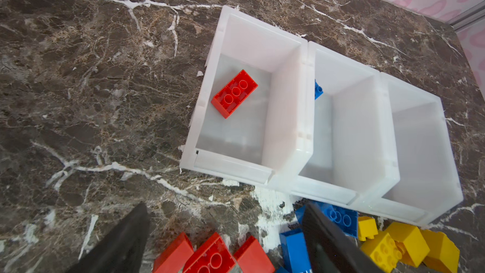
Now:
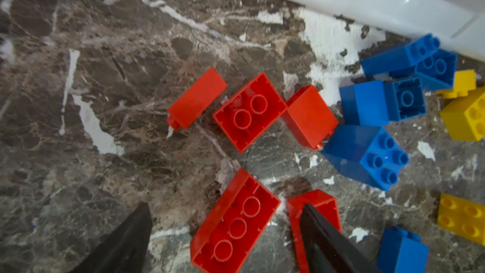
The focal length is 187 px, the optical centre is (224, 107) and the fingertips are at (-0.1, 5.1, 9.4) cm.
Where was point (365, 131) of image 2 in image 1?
out of view
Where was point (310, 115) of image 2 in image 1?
[254, 265]
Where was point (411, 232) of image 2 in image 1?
out of view
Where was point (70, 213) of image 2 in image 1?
out of view
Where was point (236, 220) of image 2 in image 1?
out of view
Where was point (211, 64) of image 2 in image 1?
[187, 220]
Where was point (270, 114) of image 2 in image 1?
[223, 268]
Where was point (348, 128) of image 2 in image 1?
out of view
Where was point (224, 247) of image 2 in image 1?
out of view
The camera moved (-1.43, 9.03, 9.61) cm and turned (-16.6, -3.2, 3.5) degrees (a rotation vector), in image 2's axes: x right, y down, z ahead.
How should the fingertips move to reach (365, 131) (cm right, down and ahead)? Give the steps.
Same point in image 1: out of view, so can't triangulate
Estimated depth ≈ 14.4 cm
Right of the camera ≈ 10.9 cm
Down from the camera ≈ 1.7 cm
Offset = (right, down, depth) − fingertips = (10.9, 1.7, 14.4) − (-0.1, 5.1, 9.4) = (11.0, -3.4, 5.0) cm
Is that point where the fingertips would close? no
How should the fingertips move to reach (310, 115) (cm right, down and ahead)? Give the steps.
Same point in image 1: (254, 265)
Lens distortion: small, but non-square pixels can throw off triangulation
Estimated depth ≈ 15.0 cm
Right of the camera = (x − centre x) × depth / focal length = (310 − 224) × 15.0 / 187 = 6.9 cm
Down from the camera = (y − centre y) × depth / focal length = (115 − 107) × 15.0 / 187 = 0.6 cm
Offset = (right, down, depth) − fingertips = (6.9, 0.6, 15.0) − (-0.1, 5.1, 9.4) = (7.0, -4.5, 5.6) cm
Is that point where the fingertips would close? no
